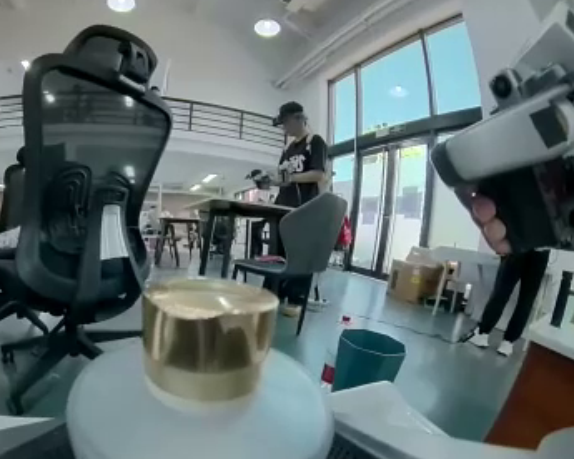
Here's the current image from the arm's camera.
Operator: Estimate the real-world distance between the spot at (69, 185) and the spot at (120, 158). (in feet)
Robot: 0.6
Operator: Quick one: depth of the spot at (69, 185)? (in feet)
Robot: 1.7
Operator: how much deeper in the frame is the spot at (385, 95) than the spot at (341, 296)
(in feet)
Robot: 6.8
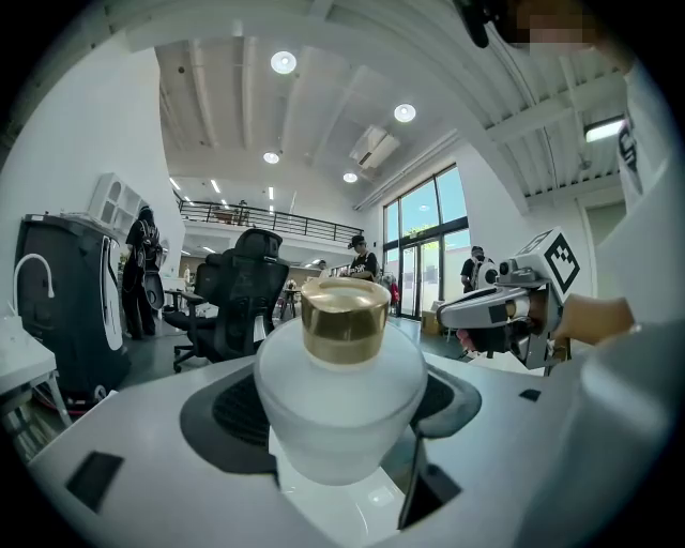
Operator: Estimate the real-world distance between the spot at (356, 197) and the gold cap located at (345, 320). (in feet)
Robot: 24.5
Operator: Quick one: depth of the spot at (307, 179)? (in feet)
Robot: 18.9
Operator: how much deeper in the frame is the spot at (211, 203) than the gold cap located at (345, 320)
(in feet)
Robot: 15.3
